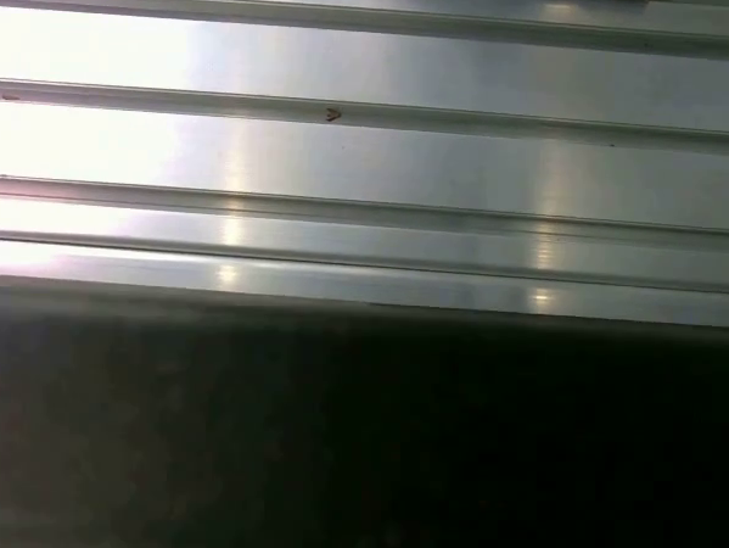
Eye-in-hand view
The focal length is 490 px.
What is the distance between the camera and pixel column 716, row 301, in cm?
19.4
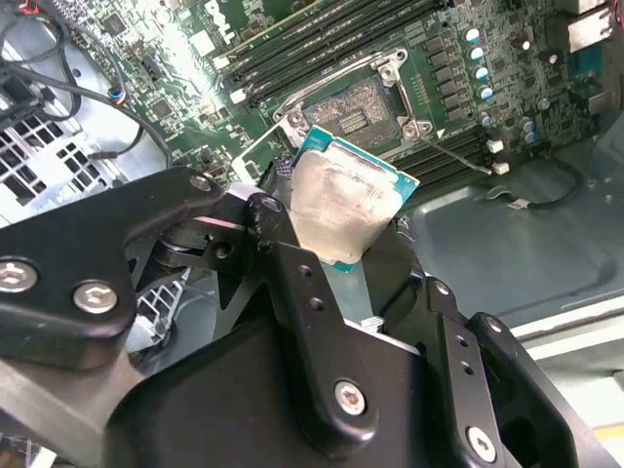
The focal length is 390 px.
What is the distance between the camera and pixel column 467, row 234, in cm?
28.3
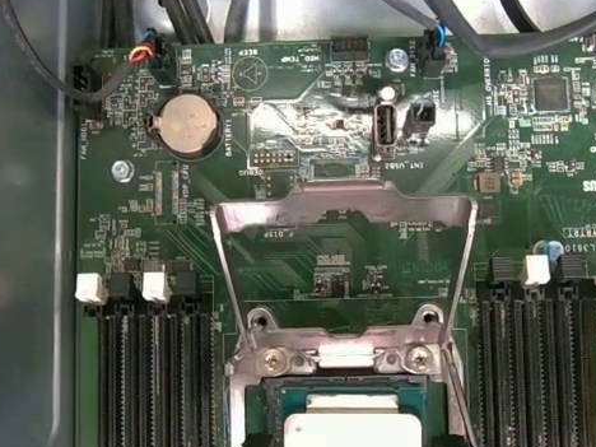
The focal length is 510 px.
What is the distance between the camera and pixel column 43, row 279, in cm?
16.0
